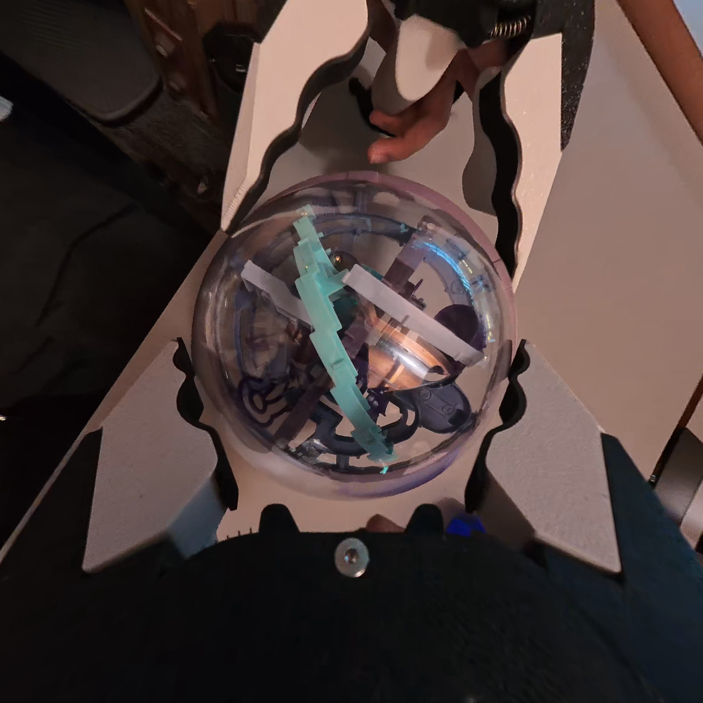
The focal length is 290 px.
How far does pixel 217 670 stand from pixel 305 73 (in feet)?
0.517

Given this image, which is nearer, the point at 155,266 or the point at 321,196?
the point at 321,196

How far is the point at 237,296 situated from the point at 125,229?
0.212 metres

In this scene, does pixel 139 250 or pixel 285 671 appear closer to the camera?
pixel 285 671

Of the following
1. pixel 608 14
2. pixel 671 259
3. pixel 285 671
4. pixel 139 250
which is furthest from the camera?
pixel 671 259

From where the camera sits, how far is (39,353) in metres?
0.235

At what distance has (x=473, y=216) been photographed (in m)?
0.270

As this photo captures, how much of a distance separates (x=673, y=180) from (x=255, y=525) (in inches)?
22.71

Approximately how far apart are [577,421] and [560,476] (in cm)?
2.2

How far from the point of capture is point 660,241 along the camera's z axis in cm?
34.9

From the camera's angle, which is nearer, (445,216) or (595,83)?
(445,216)

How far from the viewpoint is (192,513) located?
0.201 ft

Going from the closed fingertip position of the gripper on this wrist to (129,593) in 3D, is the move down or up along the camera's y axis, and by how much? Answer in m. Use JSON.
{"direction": "down", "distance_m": 0.054}

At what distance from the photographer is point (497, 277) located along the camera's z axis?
4.68 inches

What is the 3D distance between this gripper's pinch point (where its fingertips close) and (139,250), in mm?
215

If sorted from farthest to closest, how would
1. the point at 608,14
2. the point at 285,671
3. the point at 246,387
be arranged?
the point at 608,14, the point at 246,387, the point at 285,671

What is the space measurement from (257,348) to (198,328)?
26 mm

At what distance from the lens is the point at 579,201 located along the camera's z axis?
30.6 centimetres

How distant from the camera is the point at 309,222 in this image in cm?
12.1

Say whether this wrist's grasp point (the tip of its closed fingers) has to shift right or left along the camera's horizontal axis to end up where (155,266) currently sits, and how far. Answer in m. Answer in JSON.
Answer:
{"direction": "left", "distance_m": 0.168}

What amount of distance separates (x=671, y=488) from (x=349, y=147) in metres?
0.595

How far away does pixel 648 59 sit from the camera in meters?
0.313

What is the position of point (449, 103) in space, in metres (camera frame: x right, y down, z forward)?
(0.056, -0.140, 0.167)

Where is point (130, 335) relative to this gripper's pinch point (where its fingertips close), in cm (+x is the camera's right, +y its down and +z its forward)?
(-18.7, 0.1, 9.6)

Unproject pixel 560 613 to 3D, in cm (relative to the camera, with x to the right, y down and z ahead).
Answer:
(3.1, 3.9, 4.4)

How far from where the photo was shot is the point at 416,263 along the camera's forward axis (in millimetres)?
111

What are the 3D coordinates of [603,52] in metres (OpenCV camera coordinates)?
(0.252, -0.299, 0.295)
